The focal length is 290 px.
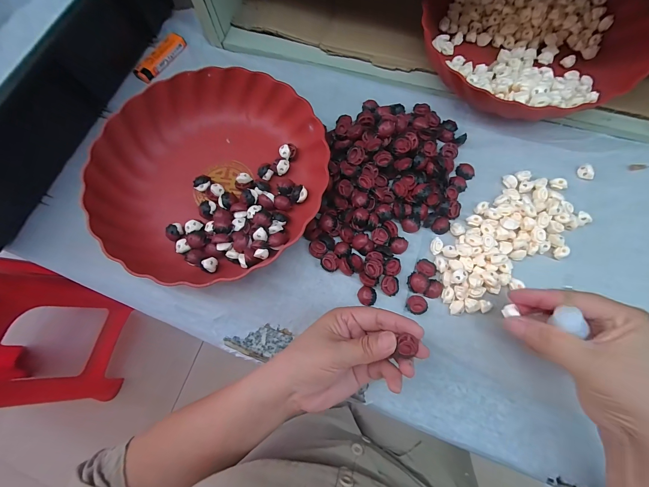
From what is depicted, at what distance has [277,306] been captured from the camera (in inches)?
11.64

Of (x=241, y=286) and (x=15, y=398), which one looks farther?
(x=15, y=398)

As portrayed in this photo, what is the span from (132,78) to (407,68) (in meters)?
0.37

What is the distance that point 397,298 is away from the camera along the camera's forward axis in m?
0.30

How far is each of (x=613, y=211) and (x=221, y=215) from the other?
0.42 meters

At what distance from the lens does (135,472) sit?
25.1 cm

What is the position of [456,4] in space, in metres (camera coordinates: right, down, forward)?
(0.171, -0.310, 0.379)

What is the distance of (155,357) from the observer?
107.3 centimetres

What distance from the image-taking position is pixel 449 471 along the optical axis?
342 mm

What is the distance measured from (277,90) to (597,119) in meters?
0.38

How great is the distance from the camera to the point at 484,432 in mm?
262

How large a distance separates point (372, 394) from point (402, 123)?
290 millimetres

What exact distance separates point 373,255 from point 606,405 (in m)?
0.20

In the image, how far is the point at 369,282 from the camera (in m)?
0.29

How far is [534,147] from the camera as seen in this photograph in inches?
13.21

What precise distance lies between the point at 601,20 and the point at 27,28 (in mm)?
738

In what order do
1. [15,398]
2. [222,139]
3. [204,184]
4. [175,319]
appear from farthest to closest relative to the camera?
[15,398], [222,139], [204,184], [175,319]

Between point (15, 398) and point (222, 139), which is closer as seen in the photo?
point (222, 139)

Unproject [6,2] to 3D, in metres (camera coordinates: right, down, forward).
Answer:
(-0.493, -0.374, 0.453)

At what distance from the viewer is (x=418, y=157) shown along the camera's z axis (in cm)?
31.3

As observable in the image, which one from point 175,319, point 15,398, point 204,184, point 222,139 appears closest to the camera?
point 175,319

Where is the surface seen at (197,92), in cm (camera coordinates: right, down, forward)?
(-15.0, -17.9, 34.6)

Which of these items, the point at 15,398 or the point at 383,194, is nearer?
the point at 383,194
